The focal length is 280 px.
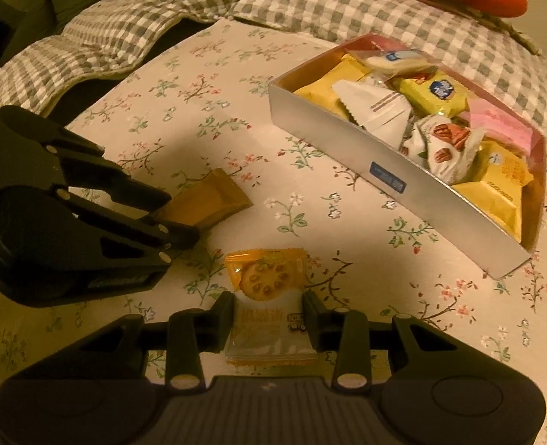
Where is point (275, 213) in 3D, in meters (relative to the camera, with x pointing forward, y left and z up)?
(0.214, -0.002, 0.007)

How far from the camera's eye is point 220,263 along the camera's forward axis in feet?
0.64

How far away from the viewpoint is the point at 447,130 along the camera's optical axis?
0.18 meters

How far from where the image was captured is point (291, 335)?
0.13m

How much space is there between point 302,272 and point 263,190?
9.8 centimetres

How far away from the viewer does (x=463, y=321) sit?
0.16m

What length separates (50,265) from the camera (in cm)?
6.7

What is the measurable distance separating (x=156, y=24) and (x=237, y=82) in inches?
7.23

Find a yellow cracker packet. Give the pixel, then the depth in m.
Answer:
(264, 279), 0.142 m

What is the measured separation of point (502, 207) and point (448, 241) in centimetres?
5.3

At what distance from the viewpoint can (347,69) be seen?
0.765 ft

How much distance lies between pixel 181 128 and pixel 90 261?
21.4 cm

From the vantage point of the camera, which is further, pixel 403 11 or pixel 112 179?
pixel 403 11

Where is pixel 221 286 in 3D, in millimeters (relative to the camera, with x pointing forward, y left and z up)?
(187, 36, -44)

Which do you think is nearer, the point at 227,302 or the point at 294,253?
the point at 227,302

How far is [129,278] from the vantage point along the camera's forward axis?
0.11 meters

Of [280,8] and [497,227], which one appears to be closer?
[497,227]

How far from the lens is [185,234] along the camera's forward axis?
17.3 cm
